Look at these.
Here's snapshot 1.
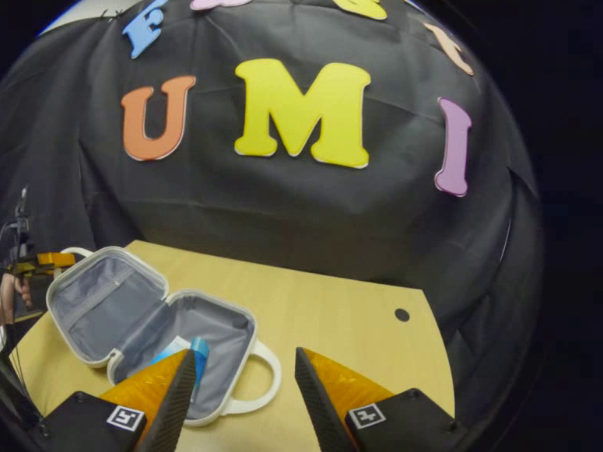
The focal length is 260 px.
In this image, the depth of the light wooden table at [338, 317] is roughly fifty-nine centimetres.
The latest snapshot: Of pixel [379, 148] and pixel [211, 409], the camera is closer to pixel [211, 409].
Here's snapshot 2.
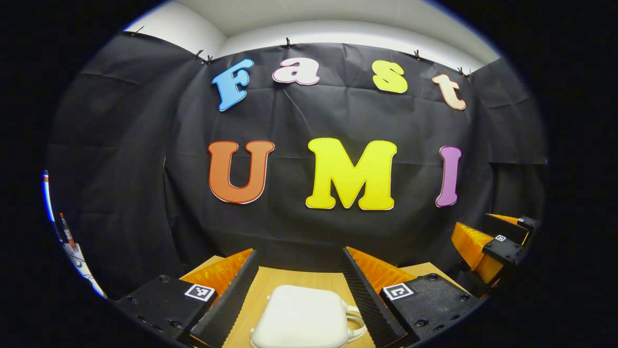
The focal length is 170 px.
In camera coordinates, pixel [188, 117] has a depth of sixty-four centimetres.
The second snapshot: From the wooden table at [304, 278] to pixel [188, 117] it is ninety-nine centimetres.
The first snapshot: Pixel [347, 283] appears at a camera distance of seventy-three centimetres.
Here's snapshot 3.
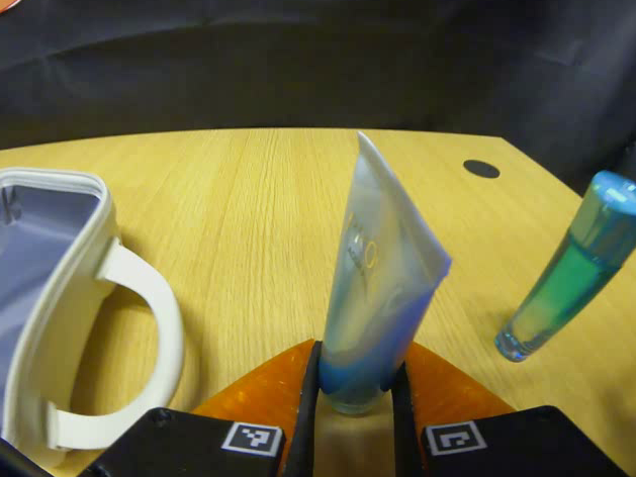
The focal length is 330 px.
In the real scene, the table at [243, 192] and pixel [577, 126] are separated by sixty-five centimetres, point to point.
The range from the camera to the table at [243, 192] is thirty-two centimetres.
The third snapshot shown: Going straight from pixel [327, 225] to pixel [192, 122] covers thirty-one centimetres.
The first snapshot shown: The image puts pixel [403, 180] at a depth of sixty-four centimetres.
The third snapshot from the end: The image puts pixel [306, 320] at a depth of fifty-six centimetres.
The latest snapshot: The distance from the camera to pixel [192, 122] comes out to forty-three centimetres.
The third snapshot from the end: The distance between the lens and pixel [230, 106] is sixty-four centimetres.
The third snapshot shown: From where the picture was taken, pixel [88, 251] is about sixteen centimetres away.
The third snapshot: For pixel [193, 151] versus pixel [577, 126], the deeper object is pixel [577, 126].
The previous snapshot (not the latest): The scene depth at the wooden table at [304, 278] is fifty-four centimetres.
